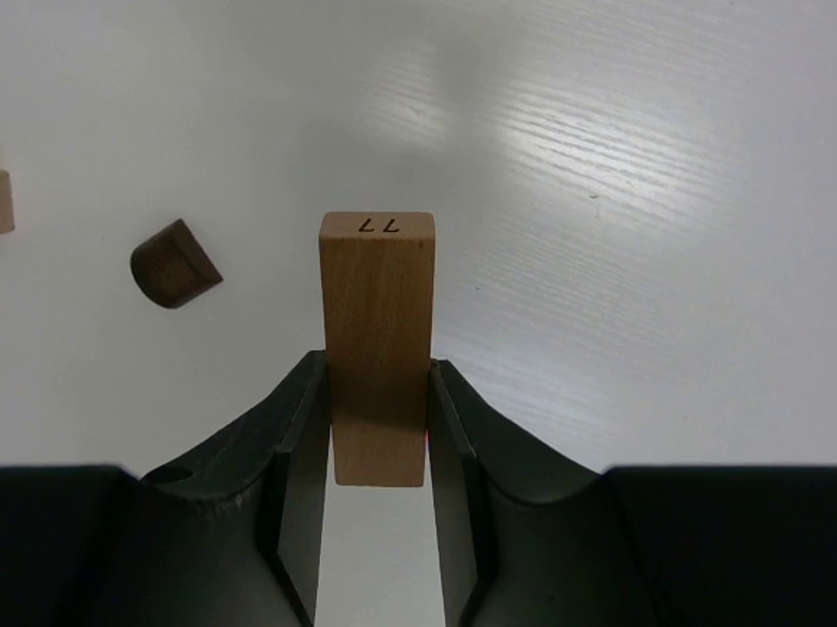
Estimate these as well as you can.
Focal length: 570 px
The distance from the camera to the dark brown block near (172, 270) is 10 inches.
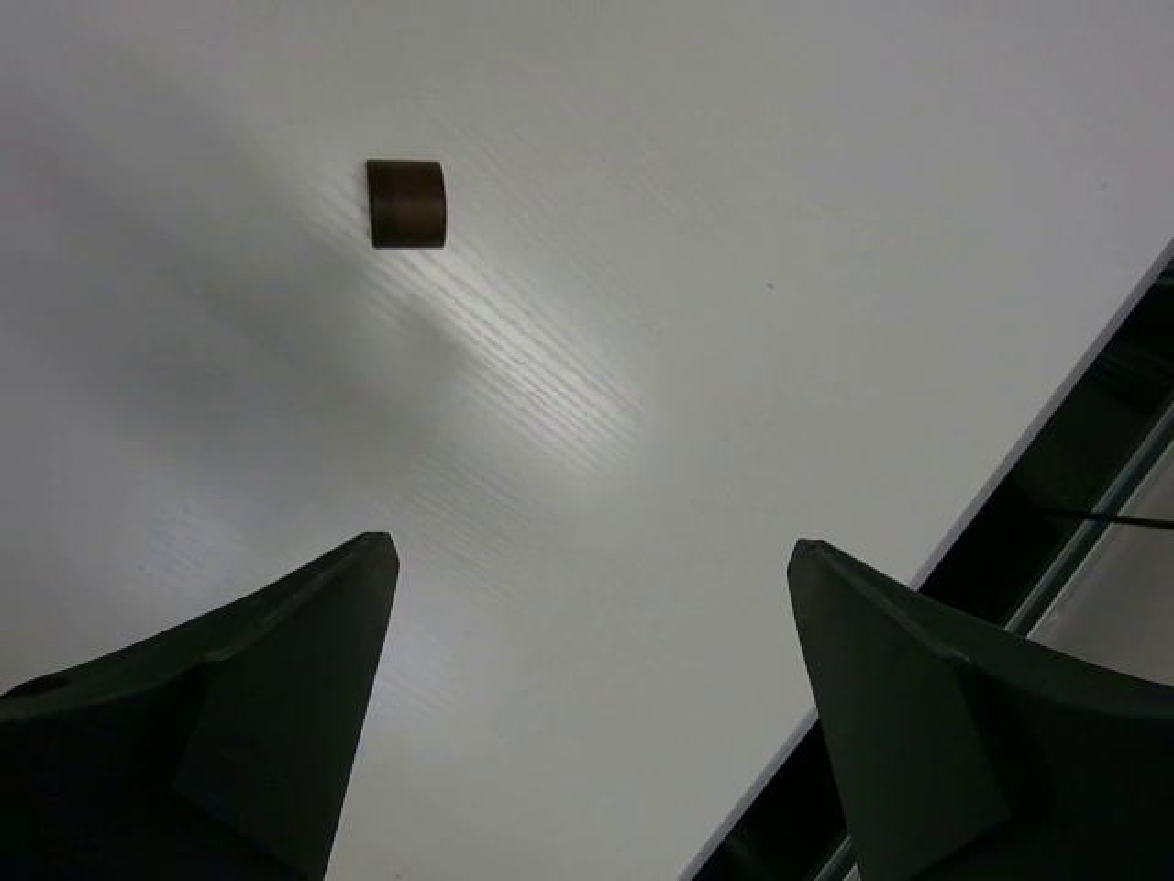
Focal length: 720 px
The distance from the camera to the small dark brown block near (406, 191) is 11 inches.
